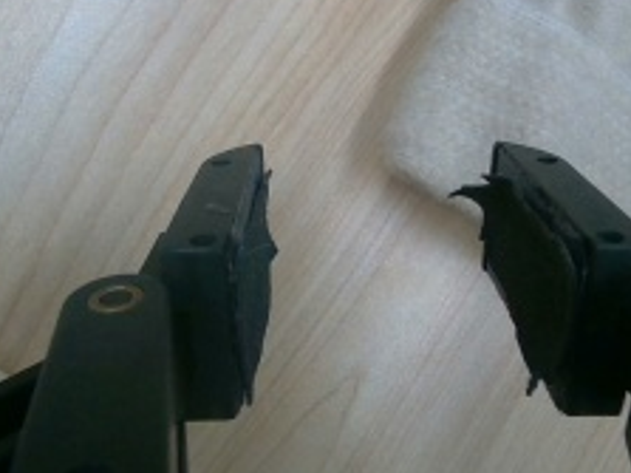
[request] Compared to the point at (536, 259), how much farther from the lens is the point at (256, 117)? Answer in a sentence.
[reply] Along the viewing axis, the point at (256, 117) lies beyond the point at (536, 259) by 7.3 cm.
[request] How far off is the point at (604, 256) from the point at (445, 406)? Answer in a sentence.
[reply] The real-world distance between the point at (445, 406) and the point at (604, 256) is approximately 10.1 cm.
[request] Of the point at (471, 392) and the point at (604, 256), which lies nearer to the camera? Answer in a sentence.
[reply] Looking at the point at (471, 392) and the point at (604, 256), the camera sits closer to the point at (604, 256).
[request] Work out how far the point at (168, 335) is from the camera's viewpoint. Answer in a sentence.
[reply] The z-distance from the camera to the point at (168, 335) is 7.0 cm.
